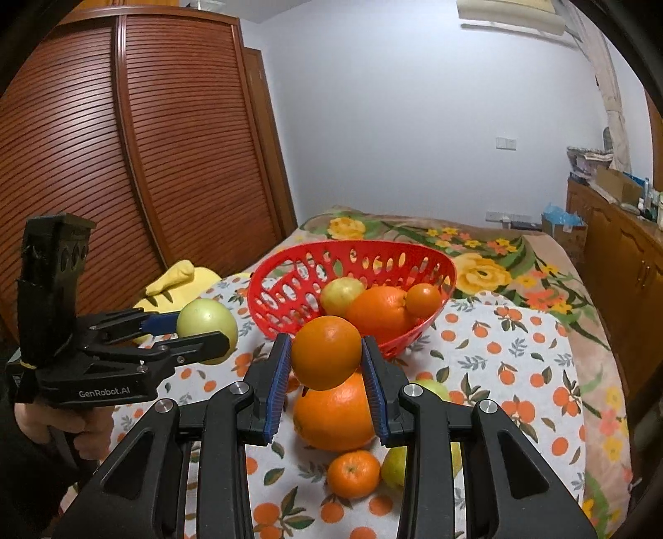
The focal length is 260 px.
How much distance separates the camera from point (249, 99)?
3.526 ft

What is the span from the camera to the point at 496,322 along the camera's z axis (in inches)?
11.76

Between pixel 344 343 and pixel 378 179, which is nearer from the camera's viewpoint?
pixel 344 343

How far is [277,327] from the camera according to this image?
30.1 cm

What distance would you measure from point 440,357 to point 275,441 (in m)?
0.213

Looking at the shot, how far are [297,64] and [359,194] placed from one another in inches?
53.96

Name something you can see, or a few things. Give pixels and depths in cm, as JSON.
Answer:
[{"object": "round orange", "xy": [327, 353], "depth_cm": 11.0}, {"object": "small tangerine", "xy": [354, 474], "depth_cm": 15.4}, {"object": "big orange", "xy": [333, 414], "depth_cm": 17.1}, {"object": "brown slatted wardrobe", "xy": [124, 165], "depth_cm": 64.5}]

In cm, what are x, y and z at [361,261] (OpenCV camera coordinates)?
(5.7, -2.1, 39.8)

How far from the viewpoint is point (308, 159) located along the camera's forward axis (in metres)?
2.206

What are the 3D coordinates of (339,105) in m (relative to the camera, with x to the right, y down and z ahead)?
(0.119, -1.422, 1.802)

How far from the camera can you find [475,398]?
215mm

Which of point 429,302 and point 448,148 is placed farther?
point 448,148

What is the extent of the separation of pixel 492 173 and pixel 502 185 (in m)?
0.127

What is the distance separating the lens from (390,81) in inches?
59.76

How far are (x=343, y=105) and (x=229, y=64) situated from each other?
1.144m

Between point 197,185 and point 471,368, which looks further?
point 197,185

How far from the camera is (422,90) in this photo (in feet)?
4.784

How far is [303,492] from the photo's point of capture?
0.167 m
